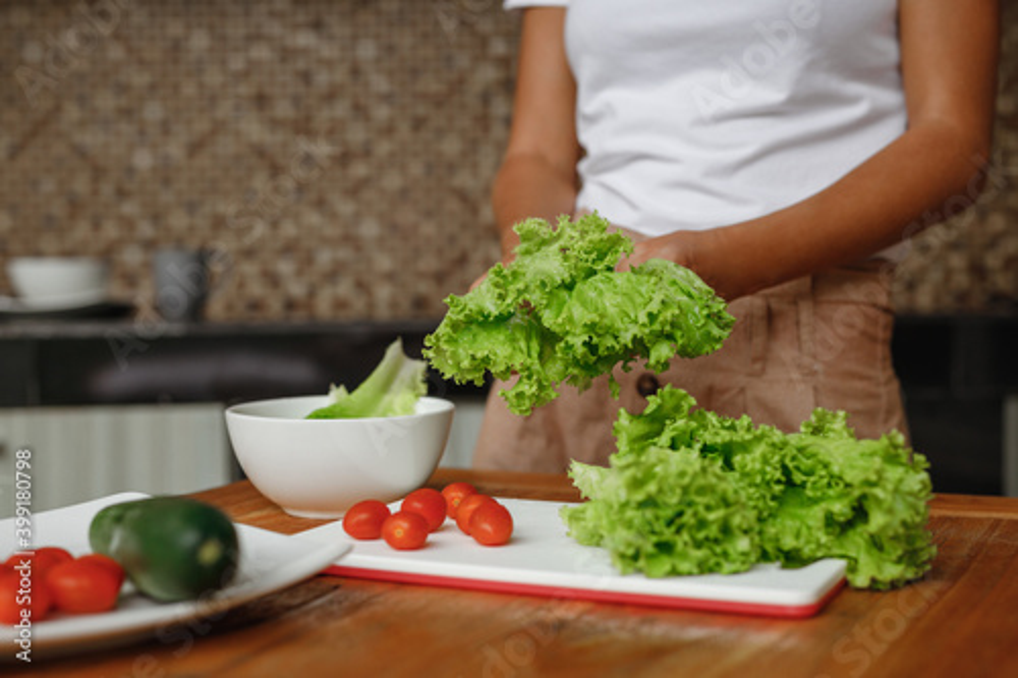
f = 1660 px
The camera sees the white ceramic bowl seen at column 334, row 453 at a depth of 119.6 centimeters.
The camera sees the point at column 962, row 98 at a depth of 141.9 centimeters.
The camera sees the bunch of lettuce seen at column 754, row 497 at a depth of 101.9 centimeters.
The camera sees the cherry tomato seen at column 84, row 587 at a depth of 88.4 centimeters.
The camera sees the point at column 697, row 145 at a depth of 150.6 centimeters.
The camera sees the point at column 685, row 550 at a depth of 97.4 centimeters.
